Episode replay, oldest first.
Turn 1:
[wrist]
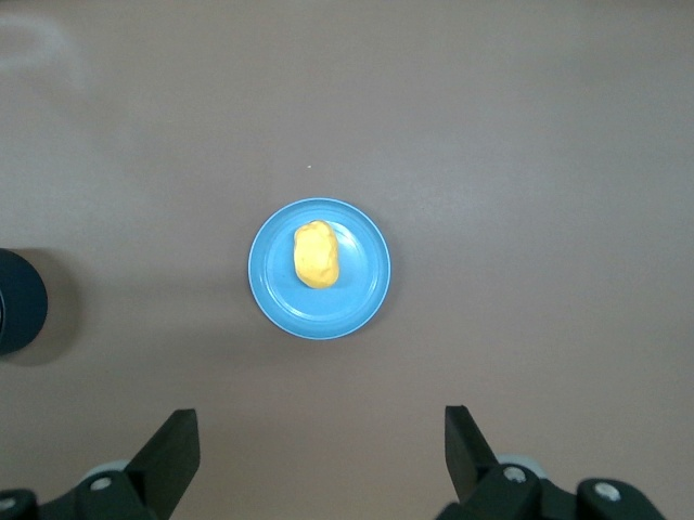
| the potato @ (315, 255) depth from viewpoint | 55.5 cm |
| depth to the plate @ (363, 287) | 59.4 cm |
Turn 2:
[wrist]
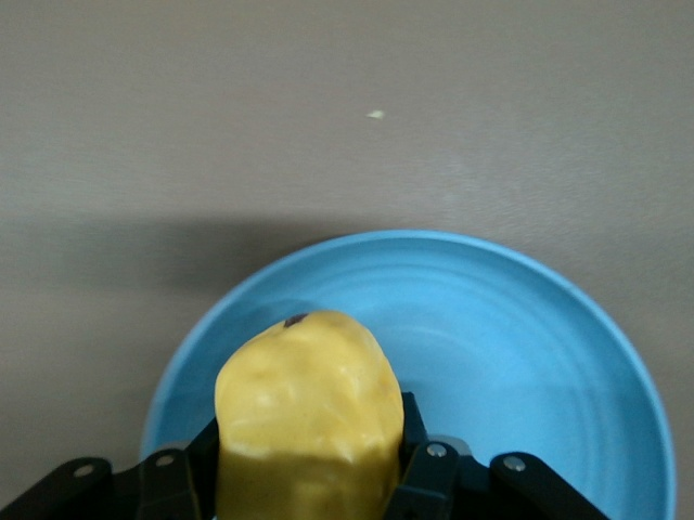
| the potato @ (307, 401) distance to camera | 11.8 cm |
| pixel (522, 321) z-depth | 15.8 cm |
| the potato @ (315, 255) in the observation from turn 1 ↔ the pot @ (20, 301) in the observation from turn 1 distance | 40.4 cm |
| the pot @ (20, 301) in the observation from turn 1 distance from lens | 55.9 cm |
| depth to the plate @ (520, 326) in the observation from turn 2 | 15.9 cm |
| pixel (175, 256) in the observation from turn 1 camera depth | 60.7 cm |
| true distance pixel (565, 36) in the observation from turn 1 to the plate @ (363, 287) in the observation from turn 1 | 44.4 cm |
